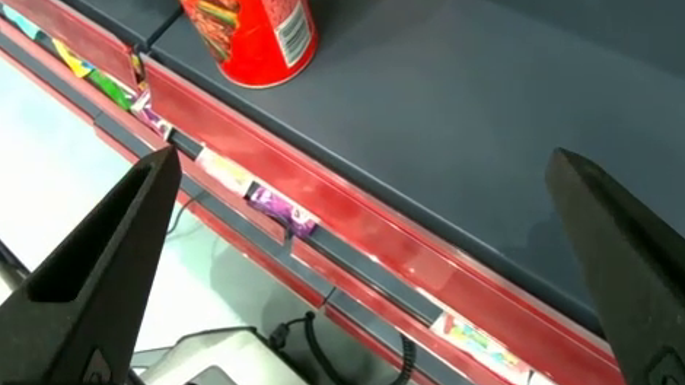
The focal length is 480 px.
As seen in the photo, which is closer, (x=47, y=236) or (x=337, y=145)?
(x=337, y=145)

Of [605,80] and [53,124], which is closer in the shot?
[605,80]

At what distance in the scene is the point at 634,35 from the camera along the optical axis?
27.4 cm

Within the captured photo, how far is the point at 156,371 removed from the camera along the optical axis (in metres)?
0.959

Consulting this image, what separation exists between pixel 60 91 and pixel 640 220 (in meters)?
1.625

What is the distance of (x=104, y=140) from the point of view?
1335mm

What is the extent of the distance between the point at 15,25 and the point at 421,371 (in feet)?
3.638

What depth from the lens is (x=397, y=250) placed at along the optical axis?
0.262m

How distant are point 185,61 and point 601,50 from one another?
0.827ft

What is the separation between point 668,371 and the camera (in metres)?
0.084

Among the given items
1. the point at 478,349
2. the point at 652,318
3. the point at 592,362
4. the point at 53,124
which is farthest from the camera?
the point at 53,124

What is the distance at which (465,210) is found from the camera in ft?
0.805

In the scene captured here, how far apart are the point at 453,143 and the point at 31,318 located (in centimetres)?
22.3

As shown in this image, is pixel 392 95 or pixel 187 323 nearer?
pixel 392 95

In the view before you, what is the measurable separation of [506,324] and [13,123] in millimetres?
1660

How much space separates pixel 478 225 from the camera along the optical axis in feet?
0.792

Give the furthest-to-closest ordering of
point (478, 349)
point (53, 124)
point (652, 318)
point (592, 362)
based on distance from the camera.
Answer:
point (53, 124), point (478, 349), point (592, 362), point (652, 318)

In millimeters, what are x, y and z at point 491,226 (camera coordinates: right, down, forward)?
(74, 17, 240)

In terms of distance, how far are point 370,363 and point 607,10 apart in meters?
0.952

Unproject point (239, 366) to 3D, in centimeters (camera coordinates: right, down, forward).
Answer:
(-19.8, 33.6, 92.5)

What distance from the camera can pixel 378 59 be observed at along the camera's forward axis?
0.292m

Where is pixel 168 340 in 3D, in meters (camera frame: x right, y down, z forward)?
(-0.441, 0.376, 1.208)

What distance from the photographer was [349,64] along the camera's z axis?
0.293m
